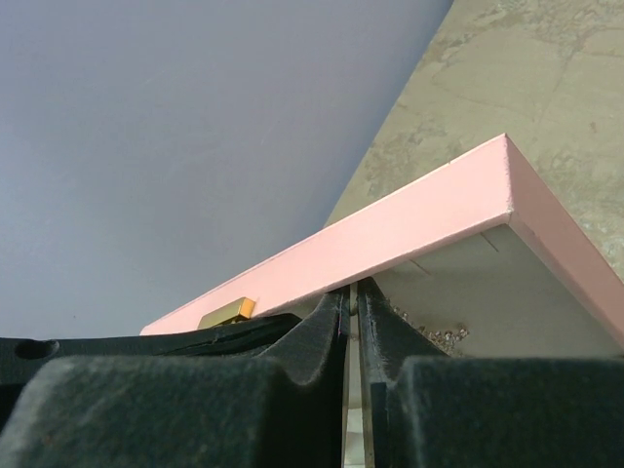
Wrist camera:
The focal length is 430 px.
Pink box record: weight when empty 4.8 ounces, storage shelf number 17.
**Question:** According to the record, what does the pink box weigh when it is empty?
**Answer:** It weighs 4.8 ounces when empty.

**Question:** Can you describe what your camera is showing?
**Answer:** My dark gripper is at the edge of a pink box-like object with a grey inside, with a mottled beige surface and a plain grey one beyond it.

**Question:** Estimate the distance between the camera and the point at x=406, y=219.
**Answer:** about 4.4 inches

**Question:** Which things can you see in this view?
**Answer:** A pink-rimmed box, a gold-coloured fitting, small shiny bits, dark gripper fingers, a mottled beige surface and a plain grey surface.

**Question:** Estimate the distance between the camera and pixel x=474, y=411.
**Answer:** about 1.2 inches

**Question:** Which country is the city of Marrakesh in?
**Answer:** Morocco

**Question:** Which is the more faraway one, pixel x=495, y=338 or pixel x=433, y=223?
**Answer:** pixel x=495, y=338

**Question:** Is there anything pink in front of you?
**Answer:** Yes, there is.

